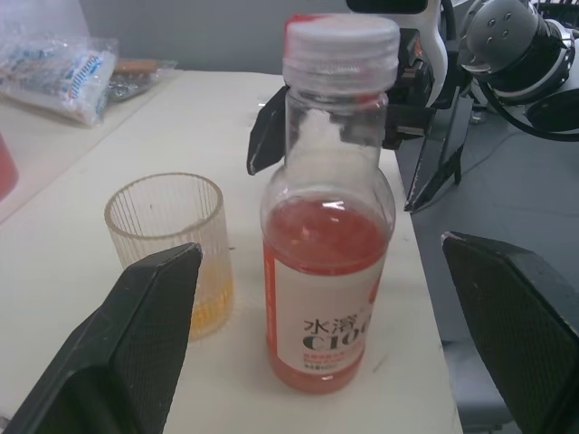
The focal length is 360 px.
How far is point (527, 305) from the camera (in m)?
0.065
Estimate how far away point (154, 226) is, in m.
0.237
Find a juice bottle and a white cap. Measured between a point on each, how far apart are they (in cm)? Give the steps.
Juice bottle: at (342, 74), depth: about 11.5 cm
White cap: at (338, 53), depth: about 11.1 cm
Difference across the image: about 0.5 cm
Depth difference = 11.5 - 11.1 = 0.4 cm
Distance = sqrt(difference across the image^2 + depth difference^2) = sqrt(0.5^2 + 0.4^2) = 0.6 cm
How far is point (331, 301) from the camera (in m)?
0.167
